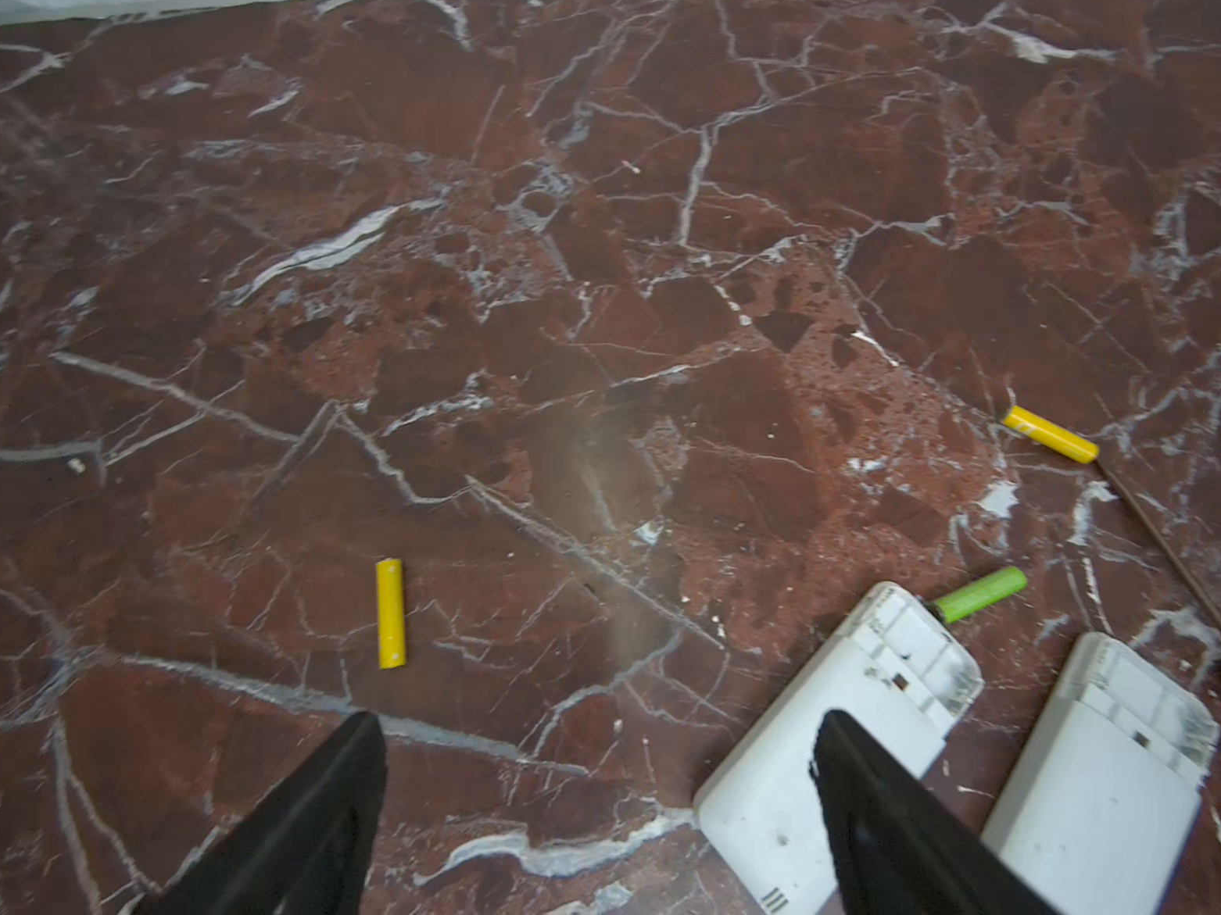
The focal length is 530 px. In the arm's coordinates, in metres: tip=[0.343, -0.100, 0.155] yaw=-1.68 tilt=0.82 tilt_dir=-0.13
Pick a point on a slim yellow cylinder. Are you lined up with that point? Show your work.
Slim yellow cylinder: pixel (392, 571)
Going straight down, the gripper lands at: (588, 691)
Offset right in the image ≈ -0.089 m
Offset up in the image ≈ 0.048 m
Image right, in the arm's axes = (cos(yaw), sin(yaw)) = (cos(-1.68), sin(-1.68)) = (-0.109, -0.994)
Image up, in the arm's axes = (-sin(yaw), cos(yaw)) = (0.994, -0.109)
Move = offset right × image right + offset up × image up = -0.089 × (-0.109, -0.994) + 0.048 × (0.994, -0.109) = (0.057, 0.083) m
Target = tip + move = (0.343, -0.100) + (0.057, 0.083) = (0.400, -0.017) m
Length of the move = √(0.057² + 0.083²) = 0.101 m
Lined up (within 0.02 m)? 0.101 ≥ 0.02, so no
